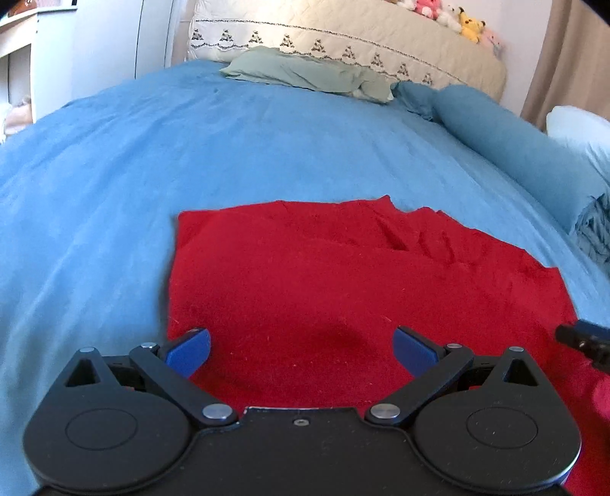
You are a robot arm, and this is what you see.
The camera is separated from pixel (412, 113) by 1.015 m.
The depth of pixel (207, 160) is 0.305 m.
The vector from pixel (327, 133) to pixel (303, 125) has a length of 0.052 m.
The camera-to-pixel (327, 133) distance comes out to 0.486 m.
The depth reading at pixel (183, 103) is 0.479 m.
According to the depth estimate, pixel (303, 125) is 0.498 m from the camera.
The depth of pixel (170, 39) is 1.080 m.
